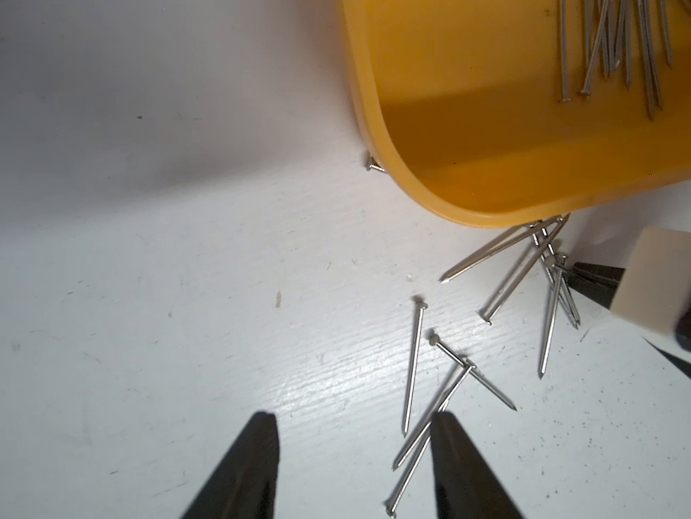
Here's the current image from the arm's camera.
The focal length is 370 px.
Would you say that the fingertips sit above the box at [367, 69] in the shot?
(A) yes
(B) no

B

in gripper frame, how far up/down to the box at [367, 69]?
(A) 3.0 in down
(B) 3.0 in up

B

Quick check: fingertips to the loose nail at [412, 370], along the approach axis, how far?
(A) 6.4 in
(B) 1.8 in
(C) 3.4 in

C

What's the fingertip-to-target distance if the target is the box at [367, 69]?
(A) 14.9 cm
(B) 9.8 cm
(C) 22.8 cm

B

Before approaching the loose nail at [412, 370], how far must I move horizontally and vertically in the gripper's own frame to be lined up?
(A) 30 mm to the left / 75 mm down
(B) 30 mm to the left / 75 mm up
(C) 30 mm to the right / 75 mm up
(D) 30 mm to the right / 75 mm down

D

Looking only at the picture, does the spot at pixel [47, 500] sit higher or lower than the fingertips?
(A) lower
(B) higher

A

